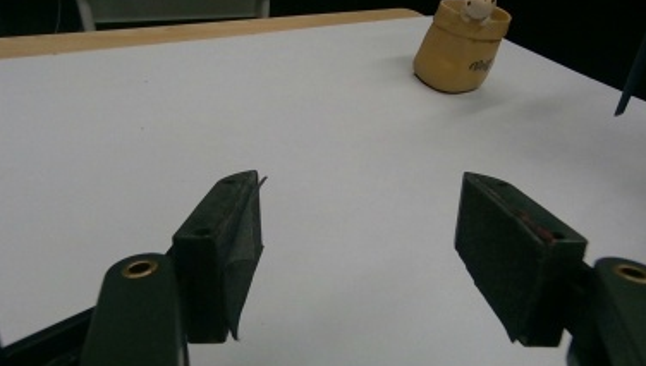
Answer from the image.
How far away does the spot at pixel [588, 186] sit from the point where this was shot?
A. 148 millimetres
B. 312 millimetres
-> B
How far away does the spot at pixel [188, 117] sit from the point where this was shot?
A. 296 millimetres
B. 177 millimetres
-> A
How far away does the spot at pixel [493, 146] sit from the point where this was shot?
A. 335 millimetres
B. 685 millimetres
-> A
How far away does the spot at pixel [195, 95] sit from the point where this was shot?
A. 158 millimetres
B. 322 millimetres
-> B
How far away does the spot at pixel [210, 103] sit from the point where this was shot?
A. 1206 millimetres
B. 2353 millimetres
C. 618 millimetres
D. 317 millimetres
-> D
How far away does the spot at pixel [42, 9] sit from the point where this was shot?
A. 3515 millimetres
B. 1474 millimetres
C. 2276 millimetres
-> B
